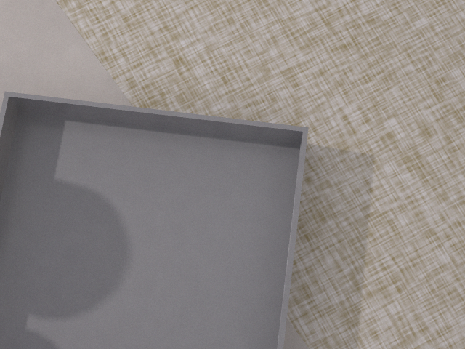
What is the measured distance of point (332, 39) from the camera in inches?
23.12

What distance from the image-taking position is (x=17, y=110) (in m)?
0.568

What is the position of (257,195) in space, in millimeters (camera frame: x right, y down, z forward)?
(15, 13, 555)

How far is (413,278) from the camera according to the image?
54.4cm

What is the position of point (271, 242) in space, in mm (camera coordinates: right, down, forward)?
(23, 40, 547)

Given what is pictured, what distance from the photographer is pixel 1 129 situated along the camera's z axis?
54.2cm

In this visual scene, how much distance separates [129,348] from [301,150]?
15.0cm

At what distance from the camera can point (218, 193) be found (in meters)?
0.556

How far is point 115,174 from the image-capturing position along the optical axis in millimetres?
560

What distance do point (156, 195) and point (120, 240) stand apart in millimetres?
34

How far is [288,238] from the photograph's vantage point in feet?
1.798

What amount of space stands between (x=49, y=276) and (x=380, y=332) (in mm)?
195

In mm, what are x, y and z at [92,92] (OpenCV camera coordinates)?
(-87, -51, 579)

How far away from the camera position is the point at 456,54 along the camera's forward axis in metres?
0.583

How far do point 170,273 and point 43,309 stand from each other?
0.250 ft

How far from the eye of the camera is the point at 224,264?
1.785 ft

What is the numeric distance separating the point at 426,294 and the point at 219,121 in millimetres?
157

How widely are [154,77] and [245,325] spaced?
164 mm
